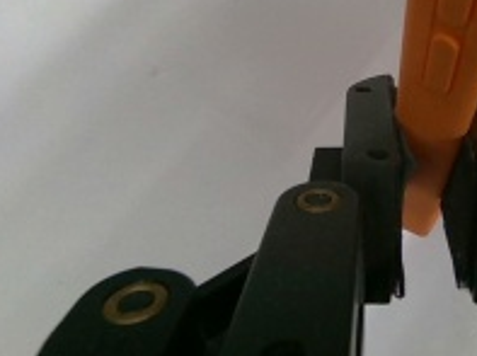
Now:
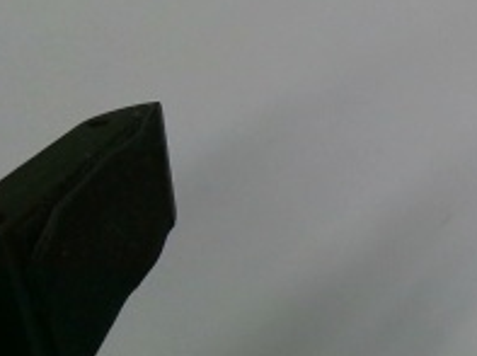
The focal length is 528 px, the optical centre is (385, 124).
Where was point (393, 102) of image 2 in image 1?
[76, 195]
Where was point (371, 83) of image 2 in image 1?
[41, 171]
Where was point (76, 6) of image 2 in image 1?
out of view
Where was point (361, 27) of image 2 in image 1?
[22, 77]
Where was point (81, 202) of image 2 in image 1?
on the gripper
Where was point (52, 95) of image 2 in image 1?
out of view
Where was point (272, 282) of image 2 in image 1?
out of view
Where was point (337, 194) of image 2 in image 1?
out of view
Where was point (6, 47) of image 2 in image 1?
out of view
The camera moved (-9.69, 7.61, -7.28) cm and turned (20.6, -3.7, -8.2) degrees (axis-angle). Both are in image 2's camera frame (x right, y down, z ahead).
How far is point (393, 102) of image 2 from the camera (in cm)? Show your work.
In image 1: (76, 195)
Lens distortion: small
With the camera's turn undone = (76, 195) rotated by (-20.6, 3.7, 8.2) degrees = (70, 351)
Disparity in x = 70 - 393 = -323 px
Pixels from centre = 70 - 385 = -315 px
Depth = (focal length * move right - pixels from centre * move ahead) / disparity = (528 * (-9.69) - (-315) * (-7.28)) / (-323) = (-5116.32 - 2293.2) / (-323) = -7409.52 / (-323) = 22.9 cm
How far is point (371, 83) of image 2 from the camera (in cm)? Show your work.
In image 1: (41, 171)
Lens distortion: small
With the camera's turn undone = (41, 171) rotated by (-20.6, 3.7, 8.2) degrees = (45, 319)
Disparity in x = 45 - 371 = -326 px
Pixels from centre = 45 - 385 = -340 px
Depth = (focal length * move right - pixels from centre * move ahead) / disparity = (528 * (-9.69) - (-340) * (-7.28)) / (-326) = (-5116.32 - 2475.2) / (-326) = -7591.52 / (-326) = 23.3 cm
